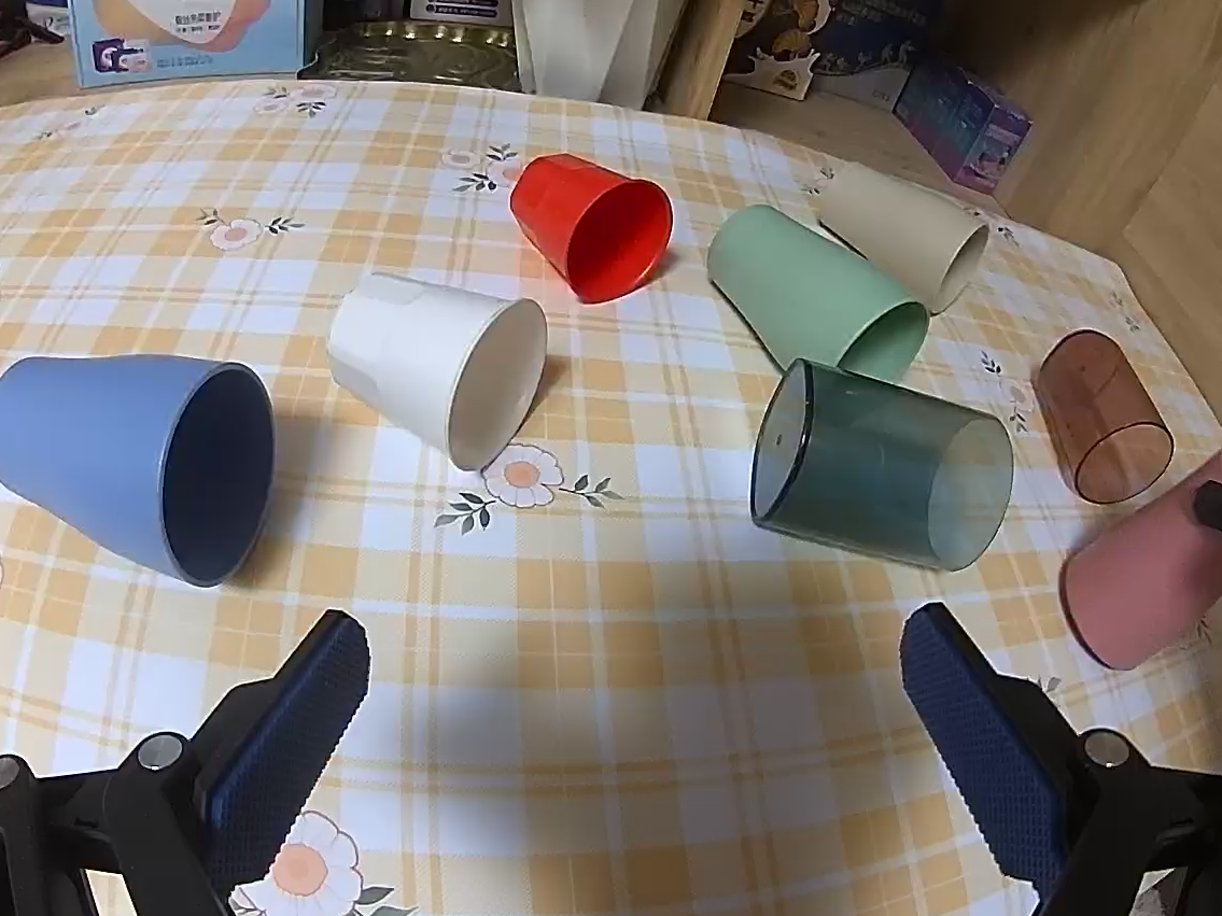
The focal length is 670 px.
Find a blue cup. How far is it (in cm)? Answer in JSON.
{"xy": [153, 456], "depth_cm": 13.9}
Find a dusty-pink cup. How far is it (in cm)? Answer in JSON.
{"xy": [1134, 588], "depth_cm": 22.4}
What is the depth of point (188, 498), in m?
0.18
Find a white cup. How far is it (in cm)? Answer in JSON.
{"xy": [452, 364], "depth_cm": 20.1}
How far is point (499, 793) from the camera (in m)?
0.17
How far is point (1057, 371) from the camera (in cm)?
34.6
